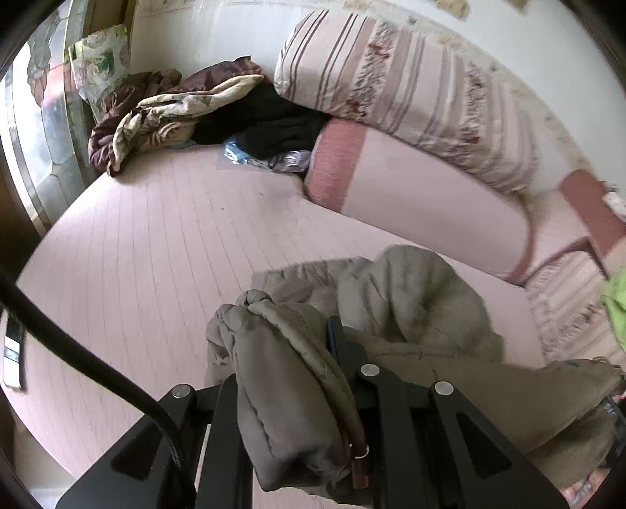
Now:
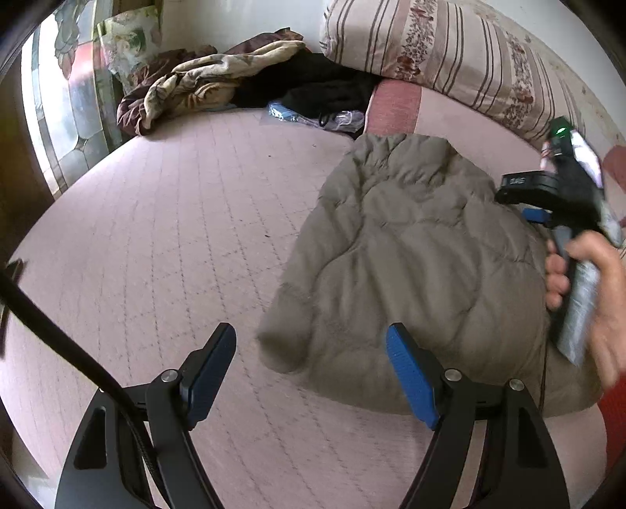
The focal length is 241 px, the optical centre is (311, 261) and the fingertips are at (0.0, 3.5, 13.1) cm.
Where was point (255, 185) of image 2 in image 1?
[210, 241]
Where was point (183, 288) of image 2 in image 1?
[165, 335]
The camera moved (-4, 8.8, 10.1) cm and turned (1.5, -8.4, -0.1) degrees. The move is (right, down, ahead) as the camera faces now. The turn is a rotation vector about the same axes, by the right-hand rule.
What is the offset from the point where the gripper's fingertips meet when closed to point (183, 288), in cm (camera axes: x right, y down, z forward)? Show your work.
In image 1: (165, 335)
Lens distortion: too large to triangulate
Estimated depth ~ 21.5 cm
Right of the camera ~ -12.7 cm
Down from the camera ~ 2.6 cm
From the fingertips = (right, down, depth) - fingertips = (-12.7, 2.6, 21.5) - (0.0, 3.5, 13.1) = (-12.7, -0.9, 8.4) cm
Between the fingers? no
